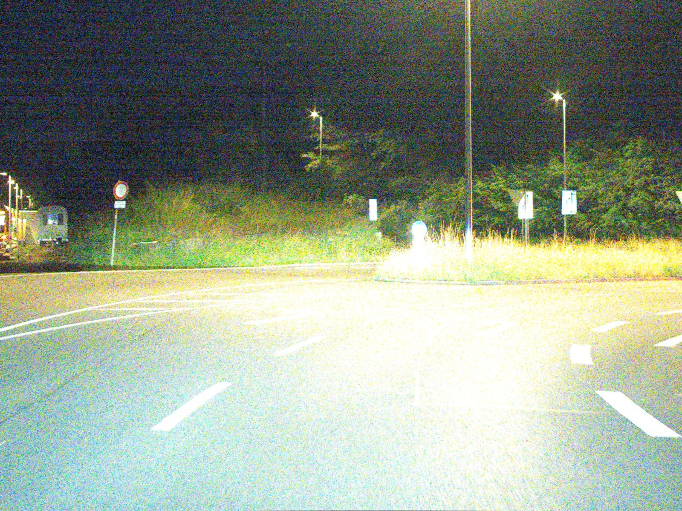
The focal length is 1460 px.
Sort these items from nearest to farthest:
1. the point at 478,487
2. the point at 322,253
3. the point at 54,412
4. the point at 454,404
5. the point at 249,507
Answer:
the point at 249,507 → the point at 478,487 → the point at 54,412 → the point at 454,404 → the point at 322,253

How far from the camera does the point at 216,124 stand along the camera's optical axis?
225 ft

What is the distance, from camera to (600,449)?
10208 millimetres

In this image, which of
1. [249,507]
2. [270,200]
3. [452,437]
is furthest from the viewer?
[270,200]

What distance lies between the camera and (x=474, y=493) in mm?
8410

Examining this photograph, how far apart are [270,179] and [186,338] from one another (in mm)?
42181

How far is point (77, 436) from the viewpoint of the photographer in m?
10.2

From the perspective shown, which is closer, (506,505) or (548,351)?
(506,505)

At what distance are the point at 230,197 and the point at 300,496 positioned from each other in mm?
44311

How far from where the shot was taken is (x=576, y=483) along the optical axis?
345 inches

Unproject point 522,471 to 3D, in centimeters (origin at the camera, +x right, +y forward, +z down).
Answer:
(115, 921, 135)

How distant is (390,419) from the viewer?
457 inches

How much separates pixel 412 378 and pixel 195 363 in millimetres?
2488

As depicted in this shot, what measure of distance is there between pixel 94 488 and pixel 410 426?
334cm

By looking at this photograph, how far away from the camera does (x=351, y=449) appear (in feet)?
32.4

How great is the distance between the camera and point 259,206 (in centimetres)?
5169

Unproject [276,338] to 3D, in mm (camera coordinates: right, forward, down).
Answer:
(-837, 18933, 1074)

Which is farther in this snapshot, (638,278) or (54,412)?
(638,278)

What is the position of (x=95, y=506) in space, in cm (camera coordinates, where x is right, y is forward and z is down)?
(-131, 779, 133)

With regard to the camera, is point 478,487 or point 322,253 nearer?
point 478,487

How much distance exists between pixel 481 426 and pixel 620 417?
55.4 inches

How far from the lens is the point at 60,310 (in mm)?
22663

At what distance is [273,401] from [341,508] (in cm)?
463
